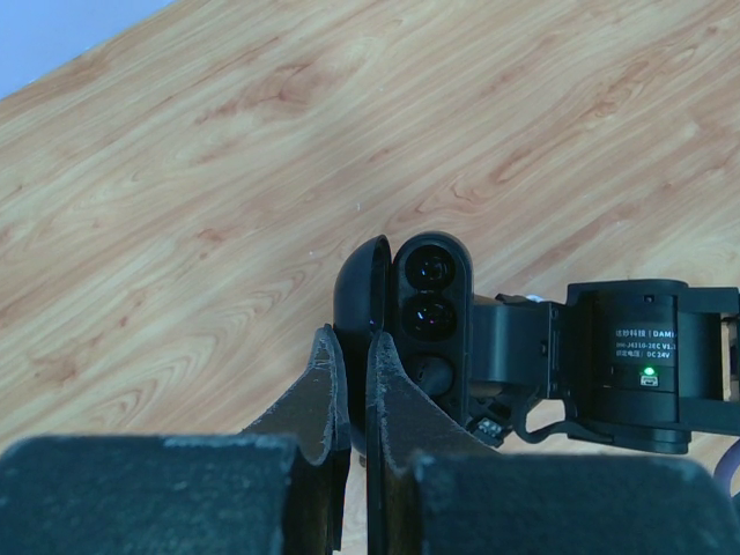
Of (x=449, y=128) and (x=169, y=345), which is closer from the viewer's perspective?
(x=169, y=345)

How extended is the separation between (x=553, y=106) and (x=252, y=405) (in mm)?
416

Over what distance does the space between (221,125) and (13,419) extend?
0.34m

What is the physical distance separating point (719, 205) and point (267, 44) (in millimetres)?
482

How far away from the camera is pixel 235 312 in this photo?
469mm

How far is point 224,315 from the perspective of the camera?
18.45 inches

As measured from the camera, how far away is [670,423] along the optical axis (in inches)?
8.97

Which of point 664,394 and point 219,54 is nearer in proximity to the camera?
point 664,394

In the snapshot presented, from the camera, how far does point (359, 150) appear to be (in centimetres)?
49.8

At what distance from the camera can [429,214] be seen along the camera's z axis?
19.21 inches

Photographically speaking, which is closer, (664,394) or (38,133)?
(664,394)

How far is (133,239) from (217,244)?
82 millimetres

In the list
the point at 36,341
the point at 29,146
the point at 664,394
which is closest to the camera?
the point at 664,394

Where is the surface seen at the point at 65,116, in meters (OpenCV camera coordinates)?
(-0.308, -0.163, 0.499)

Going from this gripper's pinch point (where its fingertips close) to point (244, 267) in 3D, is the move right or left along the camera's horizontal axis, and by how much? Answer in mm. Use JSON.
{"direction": "left", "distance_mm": 117}

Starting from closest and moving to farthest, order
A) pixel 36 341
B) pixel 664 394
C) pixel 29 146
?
pixel 664 394, pixel 36 341, pixel 29 146

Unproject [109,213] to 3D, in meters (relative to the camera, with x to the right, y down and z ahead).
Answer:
(-0.255, -0.063, 0.483)

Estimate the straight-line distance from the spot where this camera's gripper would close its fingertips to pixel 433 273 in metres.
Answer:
0.03

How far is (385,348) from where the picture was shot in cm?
12.4

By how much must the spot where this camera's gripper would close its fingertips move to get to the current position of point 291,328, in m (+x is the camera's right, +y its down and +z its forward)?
(-0.070, 0.029, 0.318)

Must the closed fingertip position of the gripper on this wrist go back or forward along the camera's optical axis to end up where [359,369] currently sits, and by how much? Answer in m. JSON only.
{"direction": "back", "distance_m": 0.040}

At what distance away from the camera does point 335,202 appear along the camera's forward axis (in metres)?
0.49

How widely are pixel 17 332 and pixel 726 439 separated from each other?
665 millimetres

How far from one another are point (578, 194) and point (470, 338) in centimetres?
39.9

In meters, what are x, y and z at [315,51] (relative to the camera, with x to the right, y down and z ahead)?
(-0.057, -0.233, 0.515)

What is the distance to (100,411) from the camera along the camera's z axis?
0.45m

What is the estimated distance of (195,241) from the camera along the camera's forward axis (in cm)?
48.0
